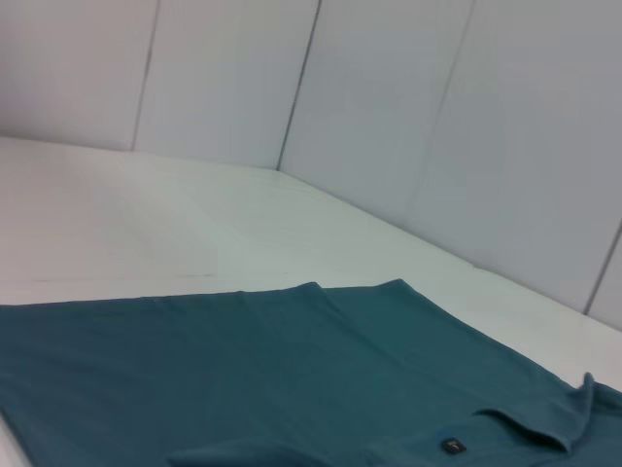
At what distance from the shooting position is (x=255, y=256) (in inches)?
30.16

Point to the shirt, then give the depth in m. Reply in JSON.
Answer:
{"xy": [272, 369], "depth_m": 0.483}

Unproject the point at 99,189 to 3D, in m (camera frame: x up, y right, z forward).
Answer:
(0.071, -0.300, 0.872)

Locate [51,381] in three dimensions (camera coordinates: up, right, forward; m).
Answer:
(-0.094, -0.164, 0.387)

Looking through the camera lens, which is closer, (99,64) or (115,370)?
(115,370)

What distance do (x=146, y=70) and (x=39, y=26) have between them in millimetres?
200

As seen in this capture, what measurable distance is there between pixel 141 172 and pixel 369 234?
0.42 meters

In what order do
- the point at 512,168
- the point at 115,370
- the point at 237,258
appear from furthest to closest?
the point at 512,168 → the point at 237,258 → the point at 115,370

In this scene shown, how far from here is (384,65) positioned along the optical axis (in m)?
1.23

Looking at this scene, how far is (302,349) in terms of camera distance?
0.53 meters

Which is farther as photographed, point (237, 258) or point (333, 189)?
point (333, 189)

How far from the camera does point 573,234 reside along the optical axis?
0.95 meters

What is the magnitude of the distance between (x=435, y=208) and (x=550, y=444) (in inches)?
27.32

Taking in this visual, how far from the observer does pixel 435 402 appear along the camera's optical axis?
503 mm

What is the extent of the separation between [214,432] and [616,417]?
1.320 ft

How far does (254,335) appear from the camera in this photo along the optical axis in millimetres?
534

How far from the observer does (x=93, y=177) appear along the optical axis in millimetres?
928

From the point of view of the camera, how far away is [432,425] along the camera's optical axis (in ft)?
1.53
